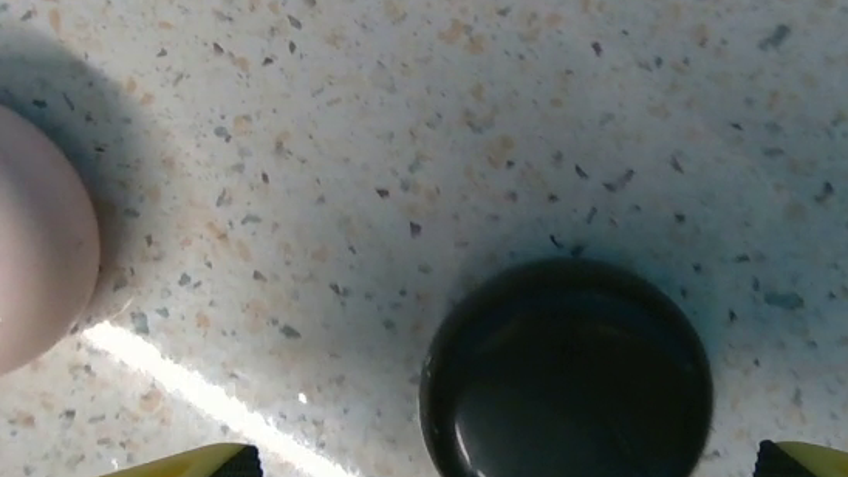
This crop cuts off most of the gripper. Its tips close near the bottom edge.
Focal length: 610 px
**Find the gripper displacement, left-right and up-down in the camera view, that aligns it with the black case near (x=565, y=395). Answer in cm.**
0.9 centimeters to the right and 0.8 centimeters up

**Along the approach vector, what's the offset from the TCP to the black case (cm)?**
0.8 centimeters

